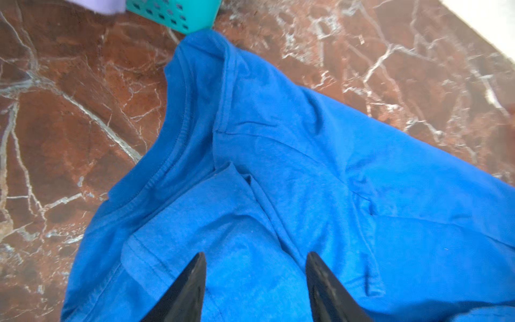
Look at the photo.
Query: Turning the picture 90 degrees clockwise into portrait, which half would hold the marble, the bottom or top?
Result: bottom
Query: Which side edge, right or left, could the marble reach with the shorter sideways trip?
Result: right
